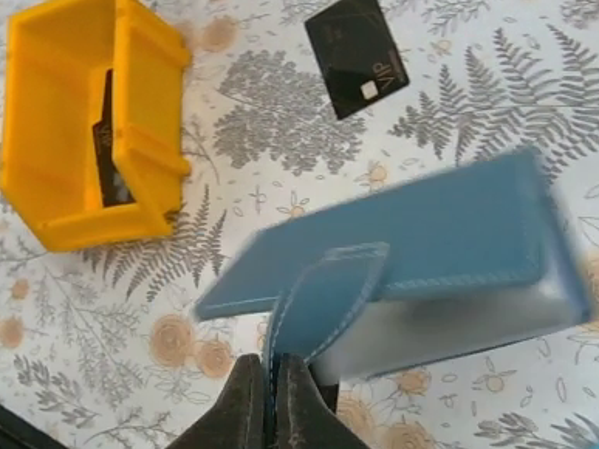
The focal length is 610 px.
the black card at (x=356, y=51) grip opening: 5.3 centimetres.
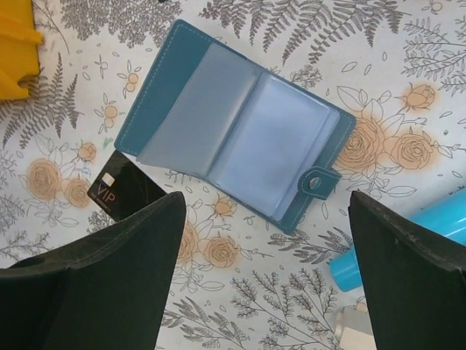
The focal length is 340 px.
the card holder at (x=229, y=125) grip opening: 9.8 centimetres.
